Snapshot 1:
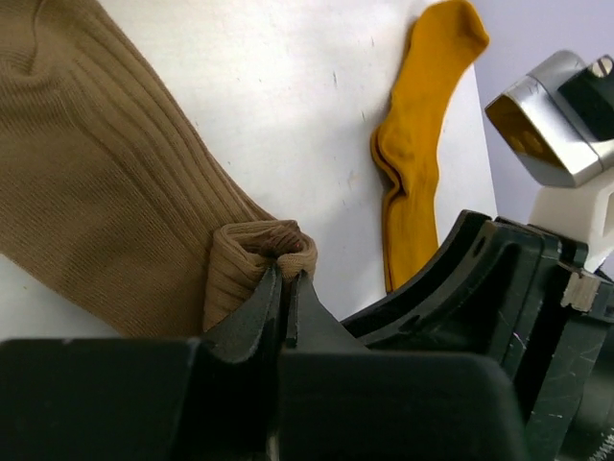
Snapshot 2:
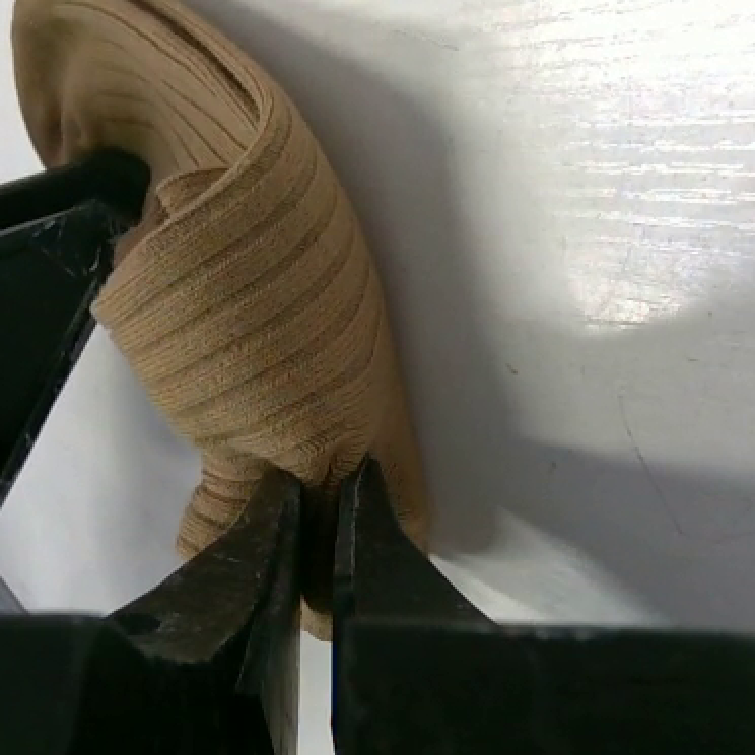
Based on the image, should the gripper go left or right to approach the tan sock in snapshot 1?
left

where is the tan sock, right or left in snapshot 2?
left

